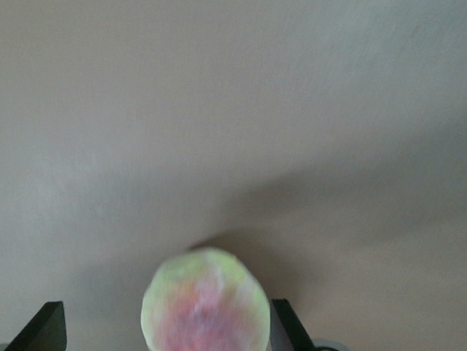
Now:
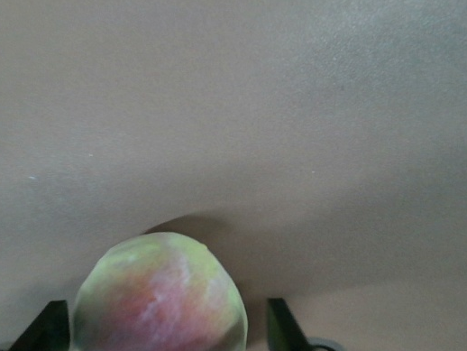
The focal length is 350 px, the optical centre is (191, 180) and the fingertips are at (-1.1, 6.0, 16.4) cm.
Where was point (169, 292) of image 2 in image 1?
[209, 294]
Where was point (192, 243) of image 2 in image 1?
[225, 255]
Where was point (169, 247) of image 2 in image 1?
[207, 261]
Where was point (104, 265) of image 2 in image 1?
[161, 277]
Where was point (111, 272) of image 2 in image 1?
[167, 283]
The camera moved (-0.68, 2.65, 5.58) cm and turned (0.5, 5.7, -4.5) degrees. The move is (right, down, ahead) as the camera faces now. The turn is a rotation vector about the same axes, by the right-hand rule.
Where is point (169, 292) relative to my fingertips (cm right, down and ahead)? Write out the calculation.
Same point in image 1: (209, 294)
Lens distortion: small
With the camera's turn undone = (209, 294) rotated by (-0.5, -5.7, 4.5) degrees = (165, 297)
Disparity in y = 297 - 292 = 5 px, too small to triangulate
Depth by eye ~ 13.5 cm
Right of the camera = (x - centre x) * depth / focal length = (169 - 191) * 13.5 / 350 = -0.8 cm
Down from the camera = (y - centre y) * depth / focal length = (292 - 180) * 13.5 / 350 = 4.3 cm
From the fingertips = (right, down, depth) - fingertips = (-0.8, 4.3, 13.5) - (-1.1, 6.0, 16.4) = (0.3, -1.7, -2.9) cm
If I closed now, would that point be between the fingertips? no
